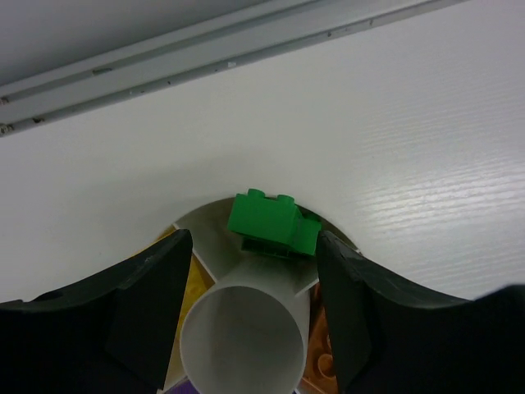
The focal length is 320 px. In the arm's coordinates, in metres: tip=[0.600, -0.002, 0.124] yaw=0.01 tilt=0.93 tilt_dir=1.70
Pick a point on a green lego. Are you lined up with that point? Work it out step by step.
Green lego: at (272, 226)
Going straight down, the gripper lands at: (256, 234)
Error right in the picture: about 0.008 m
Error up in the picture: about 0.004 m
Picture right, in the arm's axes = (cos(yaw), sin(yaw)) = (cos(0.01), sin(0.01)) = (1.000, 0.010)
Picture up, in the arm's axes = (-sin(yaw), cos(yaw)) = (-0.010, 1.000)
Move = error right * picture right + error up * picture up = 0.008 * (1.000, 0.010) + 0.004 * (-0.010, 1.000) = (0.008, 0.004) m
New position = tip + move = (0.600, -0.002) + (0.008, 0.004) = (0.608, 0.002) m
Length of the move = sqrt(0.008^2 + 0.004^2) = 0.009 m
Lined up (within 0.02 m)? 0.009 < 0.02, so yes
